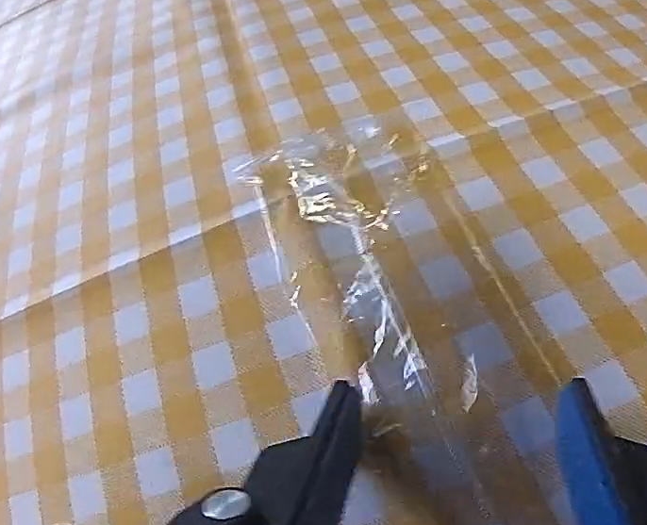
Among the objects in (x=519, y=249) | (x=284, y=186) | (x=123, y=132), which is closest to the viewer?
(x=519, y=249)

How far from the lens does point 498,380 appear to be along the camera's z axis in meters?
0.13

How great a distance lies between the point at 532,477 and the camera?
0.377 ft

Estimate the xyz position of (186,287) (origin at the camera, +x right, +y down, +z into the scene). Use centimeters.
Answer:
(-4.0, 0.7, 16.8)

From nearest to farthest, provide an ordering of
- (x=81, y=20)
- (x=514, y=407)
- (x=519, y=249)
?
(x=514, y=407), (x=519, y=249), (x=81, y=20)

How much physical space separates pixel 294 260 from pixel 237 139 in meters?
0.06

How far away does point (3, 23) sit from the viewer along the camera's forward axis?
0.34m

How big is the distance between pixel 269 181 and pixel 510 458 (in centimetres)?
11.2

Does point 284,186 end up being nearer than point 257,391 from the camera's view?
No

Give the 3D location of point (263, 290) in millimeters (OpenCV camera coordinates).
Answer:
(-17, 8, 160)

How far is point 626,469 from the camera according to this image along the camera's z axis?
7.6cm

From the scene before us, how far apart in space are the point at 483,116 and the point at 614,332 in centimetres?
8.9

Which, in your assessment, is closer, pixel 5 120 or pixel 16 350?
pixel 16 350

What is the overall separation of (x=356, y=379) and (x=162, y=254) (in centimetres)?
7.7

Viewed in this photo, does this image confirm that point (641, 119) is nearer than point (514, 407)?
No

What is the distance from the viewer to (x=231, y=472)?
0.13 metres

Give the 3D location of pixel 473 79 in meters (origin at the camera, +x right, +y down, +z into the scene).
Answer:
(0.052, -0.066, 0.198)

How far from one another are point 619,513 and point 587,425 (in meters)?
0.02

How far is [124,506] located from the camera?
0.429 ft

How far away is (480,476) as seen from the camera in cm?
11.8

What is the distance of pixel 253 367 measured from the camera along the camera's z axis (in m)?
0.15

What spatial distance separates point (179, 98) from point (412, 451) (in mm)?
169

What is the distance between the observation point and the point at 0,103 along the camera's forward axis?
0.26 metres
